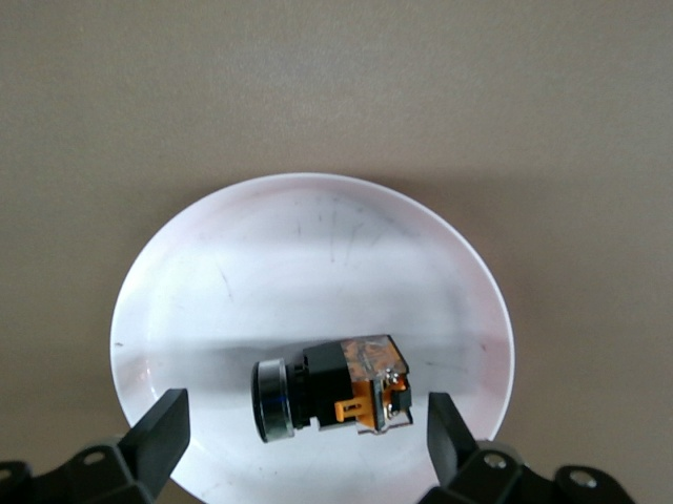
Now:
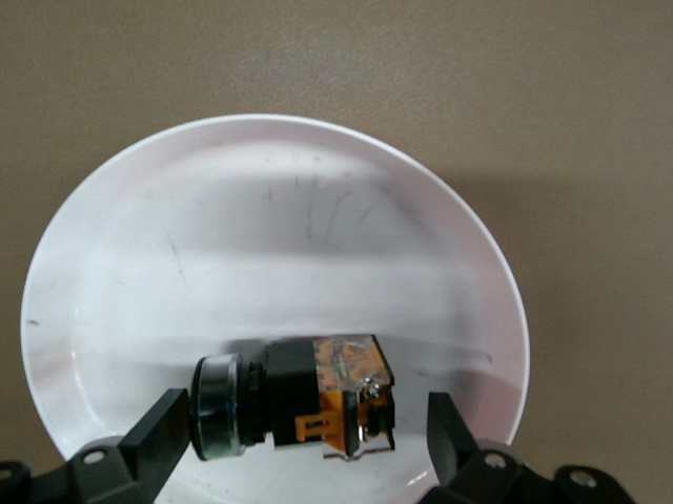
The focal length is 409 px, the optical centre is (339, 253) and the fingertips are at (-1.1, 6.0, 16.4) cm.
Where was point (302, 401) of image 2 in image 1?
[339, 390]
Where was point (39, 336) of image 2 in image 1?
[123, 354]
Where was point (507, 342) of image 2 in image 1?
[495, 335]
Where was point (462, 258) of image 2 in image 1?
[455, 270]
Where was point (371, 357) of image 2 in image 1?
[389, 352]
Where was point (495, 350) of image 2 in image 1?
[487, 340]
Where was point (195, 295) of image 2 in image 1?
[242, 313]
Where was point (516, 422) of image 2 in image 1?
[507, 398]
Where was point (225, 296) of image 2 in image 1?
[267, 312]
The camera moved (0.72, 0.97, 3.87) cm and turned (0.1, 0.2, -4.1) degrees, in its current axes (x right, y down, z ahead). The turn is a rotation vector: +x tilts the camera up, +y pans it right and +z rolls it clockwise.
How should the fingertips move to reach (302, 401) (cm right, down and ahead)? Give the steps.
In image 1: (339, 390)
Lens distortion: small
With the camera's turn undone = (339, 390) rotated by (-0.1, -0.2, 4.1) degrees = (328, 390)
Parallax in x = 328 − 302 = 26 px
Pixels from centre = 328 − 339 = -11 px
Depth = (focal length × move right − pixels from centre × move ahead) / parallax = (409 × 0.72 − (-11) × 3.87) / 26 = (294.48 − (-42.57)) / 26 = 337.05 / 26 = 13.0 cm
Right of the camera = (x − centre x) × depth / focal length = (302 − 339) × 13.0 / 409 = -1.2 cm
Down from the camera = (y − centre y) × depth / focal length = (401 − 253) × 13.0 / 409 = 4.7 cm
From the fingertips = (right, down, depth) − fingertips = (-1.2, 4.7, 13.0) − (-1.1, 6.0, 16.4) = (-0.1, -1.3, -3.4) cm
Would closing now pinch that exact spot? maybe
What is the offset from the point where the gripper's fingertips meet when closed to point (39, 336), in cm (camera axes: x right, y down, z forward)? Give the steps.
In image 1: (123, 354)
Lens distortion: small
With the camera's turn undone = (123, 354) rotated by (-0.1, -0.2, 4.1) degrees = (114, 339)
Parallax in x = 114 − 39 = 75 px
Pixels from centre = 114 − 339 = -225 px
Depth = (focal length × move right − pixels from centre × move ahead) / parallax = (409 × 0.72 − (-225) × 3.87) / 75 = (294.48 − (-870.75)) / 75 = 1165.23 / 75 = 15.5 cm
Right of the camera = (x − centre x) × depth / focal length = (39 − 339) × 15.5 / 409 = -11.4 cm
Down from the camera = (y − centre y) × depth / focal length = (336 − 253) × 15.5 / 409 = 3.1 cm
From the fingertips = (right, down, depth) − fingertips = (-11.4, 3.1, 15.5) − (-1.1, 6.0, 16.4) = (-10.3, -2.9, -0.9) cm
Would closing now pinch that exact spot? no
